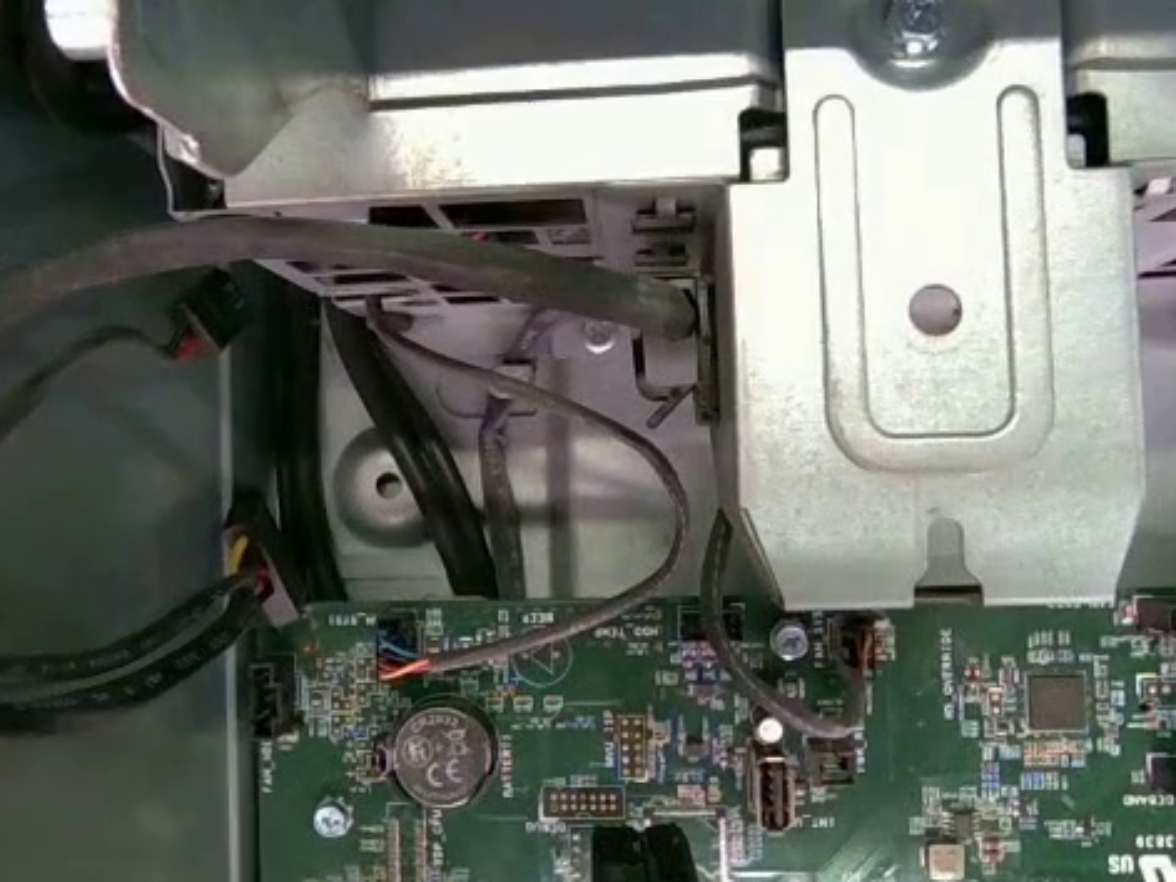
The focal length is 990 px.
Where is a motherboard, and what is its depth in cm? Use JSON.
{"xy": [1067, 803], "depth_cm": 19.4}
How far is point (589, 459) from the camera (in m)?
0.217
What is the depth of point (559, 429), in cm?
21.8
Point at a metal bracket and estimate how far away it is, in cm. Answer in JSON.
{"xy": [933, 360], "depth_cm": 11.8}
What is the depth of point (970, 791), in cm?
19.5
